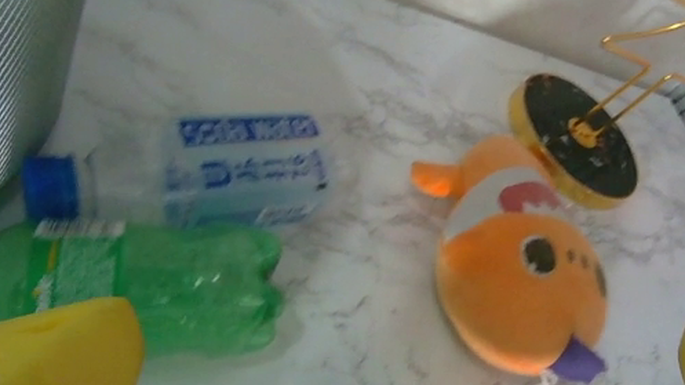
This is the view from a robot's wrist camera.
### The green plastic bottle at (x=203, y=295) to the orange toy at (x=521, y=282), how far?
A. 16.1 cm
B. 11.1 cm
A

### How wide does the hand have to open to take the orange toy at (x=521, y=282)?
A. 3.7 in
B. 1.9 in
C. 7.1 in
A

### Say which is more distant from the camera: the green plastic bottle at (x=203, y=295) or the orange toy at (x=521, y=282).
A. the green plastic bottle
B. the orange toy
B

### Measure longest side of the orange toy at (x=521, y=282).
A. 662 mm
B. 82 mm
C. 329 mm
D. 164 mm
D

